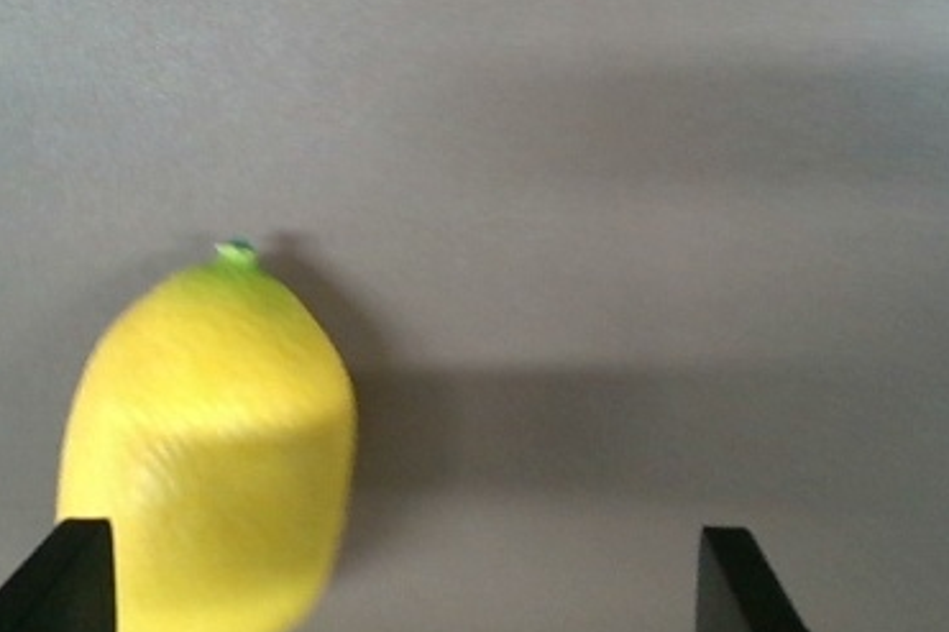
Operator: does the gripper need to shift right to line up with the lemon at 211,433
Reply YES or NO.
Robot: NO
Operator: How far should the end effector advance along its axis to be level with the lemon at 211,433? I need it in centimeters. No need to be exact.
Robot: 4 cm
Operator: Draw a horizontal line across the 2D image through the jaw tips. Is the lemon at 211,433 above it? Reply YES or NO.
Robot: YES
